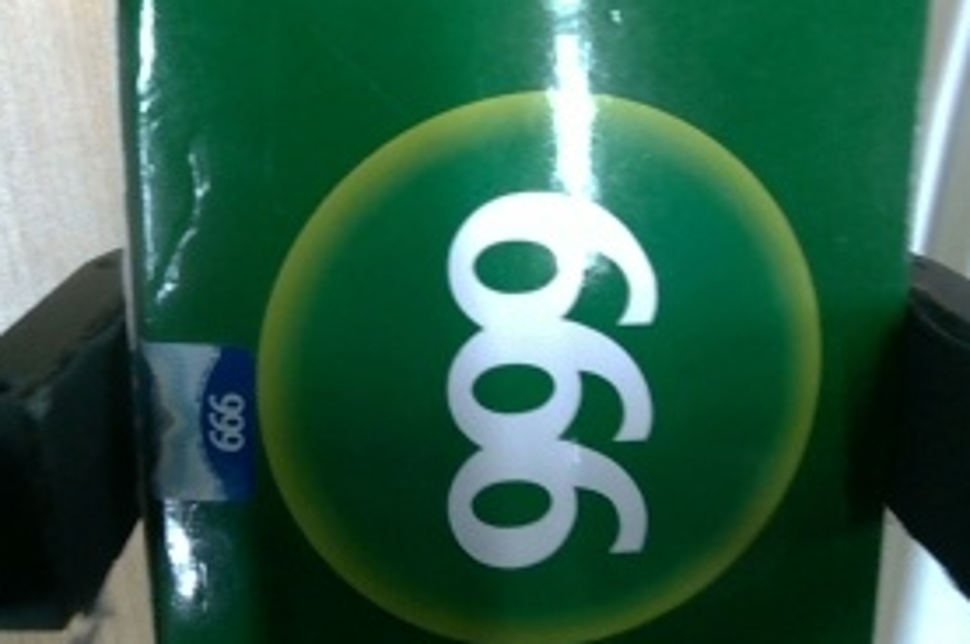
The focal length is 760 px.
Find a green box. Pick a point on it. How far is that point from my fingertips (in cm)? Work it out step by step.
Where the fingertips would meet: pixel (499, 278), depth ~ 11.2 cm
Green box: pixel (520, 138), depth ~ 6.0 cm
Ahead = object depth - fingertip depth = 6.0 - 11.2 = -5.2 cm
Right of the fingertips ~ -0.3 cm
Down from the fingertips ~ -1.4 cm
Total distance = sqrt(ahead**2 + right**2 + down**2) = sqrt((-5.2)**2 + (-0.3)**2 + (-1.4)**2) = 5.4 cm
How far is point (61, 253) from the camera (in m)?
0.139
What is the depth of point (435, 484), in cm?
6.4
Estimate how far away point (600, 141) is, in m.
0.060
